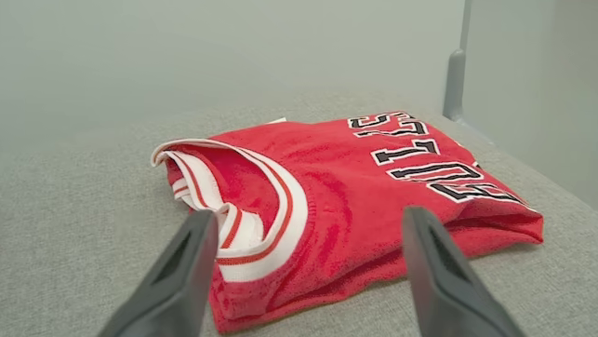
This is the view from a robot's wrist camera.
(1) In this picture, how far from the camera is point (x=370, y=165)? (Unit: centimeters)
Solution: 30.9 centimeters
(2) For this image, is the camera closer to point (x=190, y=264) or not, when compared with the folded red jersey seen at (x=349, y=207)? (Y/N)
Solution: Y
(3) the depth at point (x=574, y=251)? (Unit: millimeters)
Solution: 283 millimeters
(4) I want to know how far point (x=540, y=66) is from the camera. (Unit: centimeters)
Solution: 173.2 centimeters
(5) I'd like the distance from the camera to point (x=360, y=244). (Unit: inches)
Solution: 9.8 inches
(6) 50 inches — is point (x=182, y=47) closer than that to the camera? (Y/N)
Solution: Y
